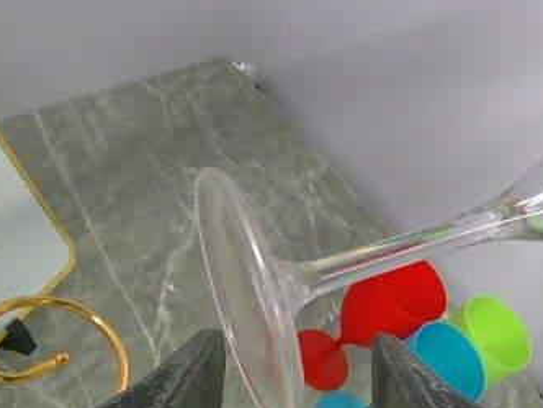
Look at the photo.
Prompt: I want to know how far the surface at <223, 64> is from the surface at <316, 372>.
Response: Best guess: 476 mm.

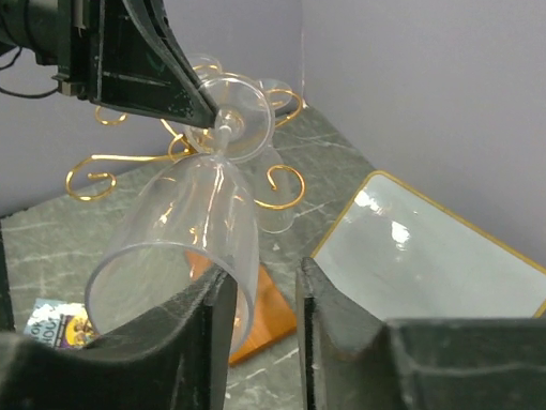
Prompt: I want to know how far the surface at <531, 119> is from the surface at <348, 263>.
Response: Best guess: 312 mm.

